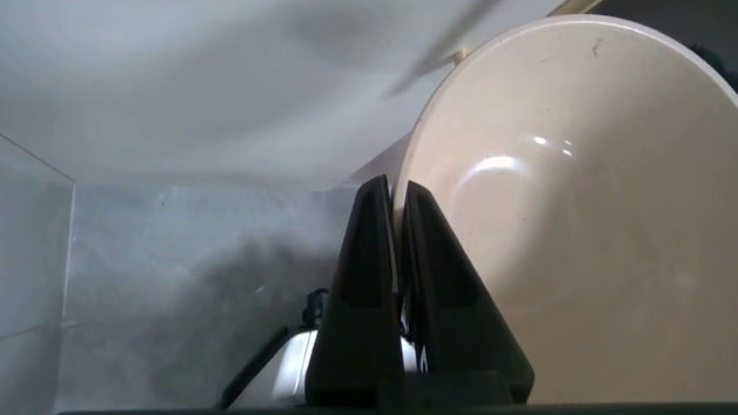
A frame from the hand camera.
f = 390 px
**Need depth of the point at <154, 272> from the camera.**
67.3 cm

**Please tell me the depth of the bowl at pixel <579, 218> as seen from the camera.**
17.0 cm

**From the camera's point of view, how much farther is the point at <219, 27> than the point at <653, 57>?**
7.0 cm

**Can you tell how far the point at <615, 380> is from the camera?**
14.6 cm

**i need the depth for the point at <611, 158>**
16.2 cm

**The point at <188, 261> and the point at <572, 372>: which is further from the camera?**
The point at <188, 261>

